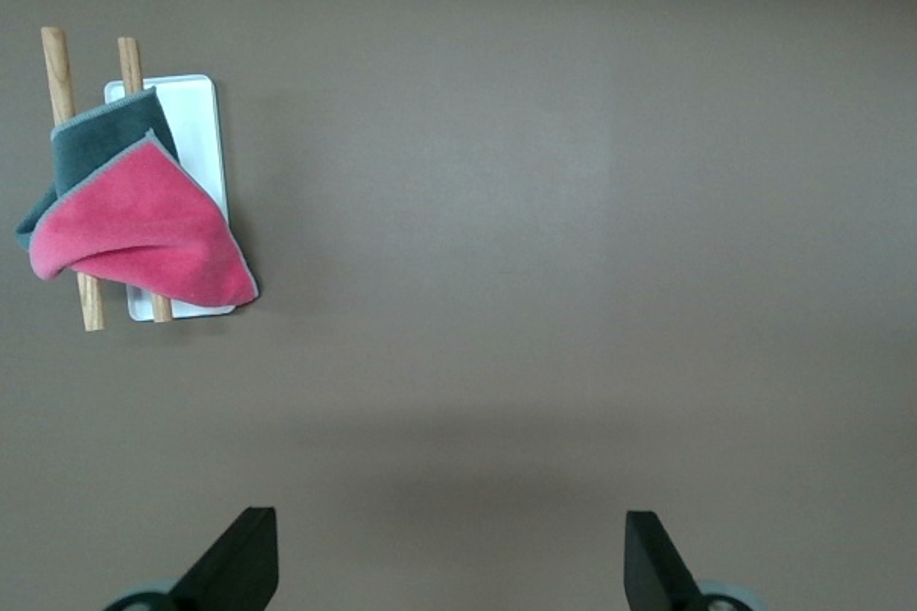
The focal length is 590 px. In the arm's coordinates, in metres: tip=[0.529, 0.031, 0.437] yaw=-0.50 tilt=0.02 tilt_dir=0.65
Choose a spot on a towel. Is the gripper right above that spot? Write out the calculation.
Towel: at (123, 216)
Going straight down, the gripper lands at: (478, 327)
Gap right in the picture ≈ -0.287 m
Gap up in the picture ≈ 0.109 m
Picture right, in the arm's axes = (cos(yaw), sin(yaw)) = (cos(-0.50), sin(-0.50)) = (0.878, -0.479)
Picture up, in the arm's axes = (-sin(yaw), cos(yaw)) = (0.479, 0.878)
Move = gap right * picture right + gap up * picture up = -0.287 * (0.878, -0.479) + 0.109 * (0.479, 0.878) = (-0.200, 0.233) m
New position = tip + move = (0.529, 0.031) + (-0.200, 0.233) = (0.329, 0.264) m
Length of the move = sqrt((-0.200)^2 + 0.233^2) = 0.307 m
Lined up (within 0.02 m)? 0.307 >= 0.02, so no
